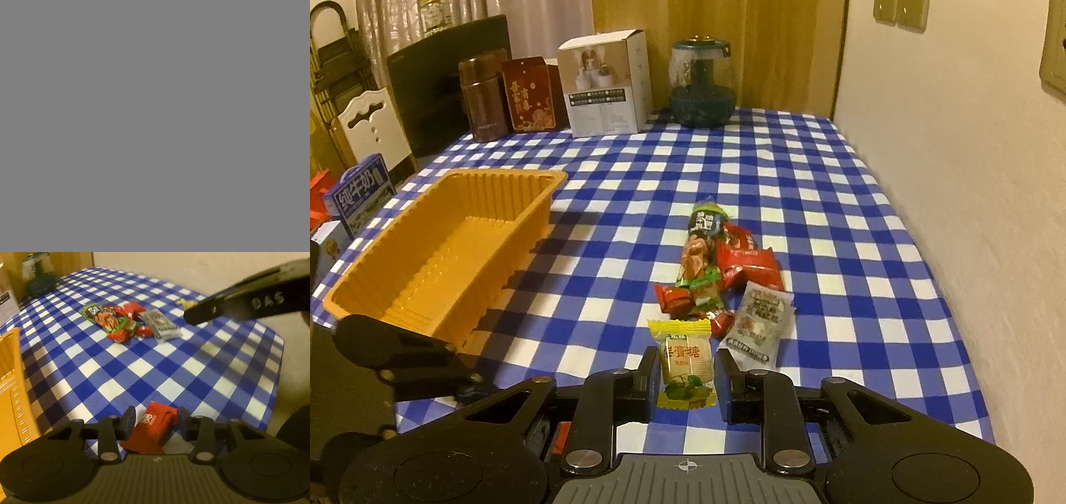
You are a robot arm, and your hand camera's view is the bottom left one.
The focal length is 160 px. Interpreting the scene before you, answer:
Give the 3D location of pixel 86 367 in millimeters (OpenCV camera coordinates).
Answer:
(-103, -15, 232)

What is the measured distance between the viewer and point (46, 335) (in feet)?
0.921

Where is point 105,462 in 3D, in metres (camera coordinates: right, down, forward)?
(-0.021, 0.035, 0.059)

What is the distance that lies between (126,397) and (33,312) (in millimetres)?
408

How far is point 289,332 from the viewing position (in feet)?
0.925

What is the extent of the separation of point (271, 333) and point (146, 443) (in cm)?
36.8

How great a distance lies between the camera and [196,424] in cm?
9.9

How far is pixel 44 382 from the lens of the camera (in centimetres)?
21.4

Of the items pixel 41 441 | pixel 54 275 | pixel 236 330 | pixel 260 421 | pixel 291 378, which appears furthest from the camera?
pixel 54 275

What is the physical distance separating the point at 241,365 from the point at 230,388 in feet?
0.179

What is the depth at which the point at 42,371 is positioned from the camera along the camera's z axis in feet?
0.740

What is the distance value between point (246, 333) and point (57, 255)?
720 millimetres

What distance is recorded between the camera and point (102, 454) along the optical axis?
63 millimetres

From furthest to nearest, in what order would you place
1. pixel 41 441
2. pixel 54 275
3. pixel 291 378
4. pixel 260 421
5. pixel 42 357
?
pixel 54 275
pixel 291 378
pixel 42 357
pixel 260 421
pixel 41 441

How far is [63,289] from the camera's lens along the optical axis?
0.427 metres

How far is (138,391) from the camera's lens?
209mm

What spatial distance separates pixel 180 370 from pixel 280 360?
21.0cm

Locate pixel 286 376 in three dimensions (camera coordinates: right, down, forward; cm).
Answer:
(36.5, 0.3, 34.4)

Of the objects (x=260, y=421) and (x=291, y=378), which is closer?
(x=260, y=421)

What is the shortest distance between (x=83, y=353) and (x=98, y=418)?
0.122 m

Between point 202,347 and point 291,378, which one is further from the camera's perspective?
point 291,378

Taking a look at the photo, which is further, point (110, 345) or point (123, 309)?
point (123, 309)

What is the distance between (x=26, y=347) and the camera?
26.1 centimetres
